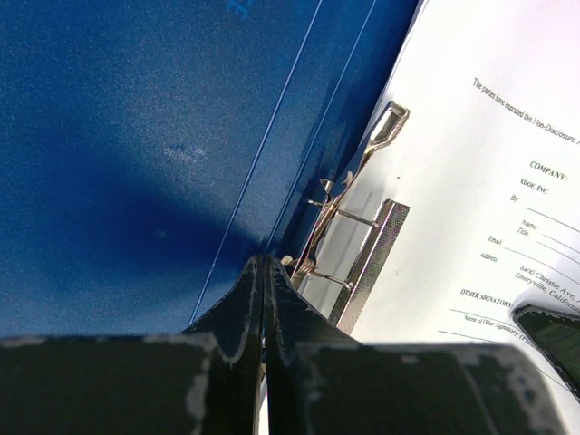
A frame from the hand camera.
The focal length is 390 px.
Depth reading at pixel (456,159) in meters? 0.169 meters
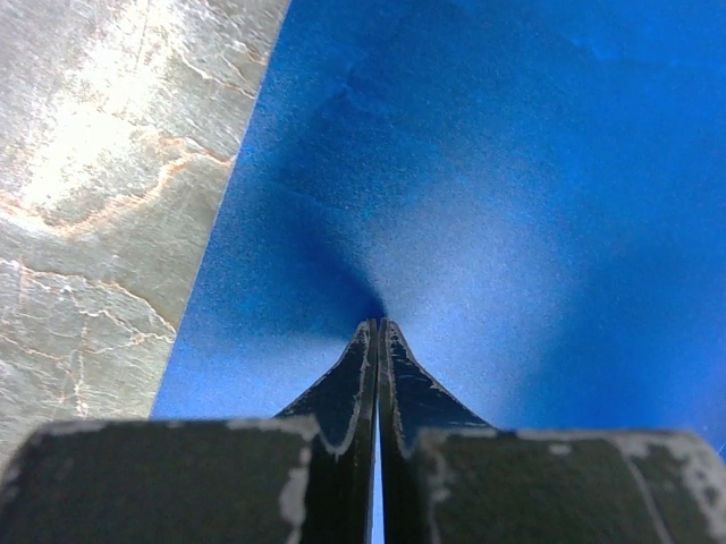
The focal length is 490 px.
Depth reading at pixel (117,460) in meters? 0.033 meters
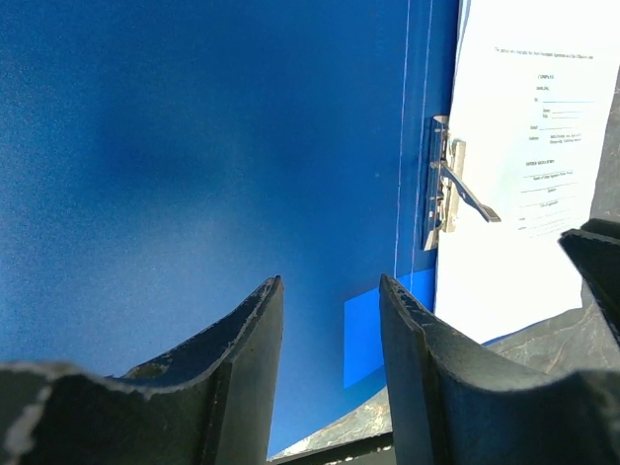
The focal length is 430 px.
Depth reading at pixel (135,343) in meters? 0.238 meters
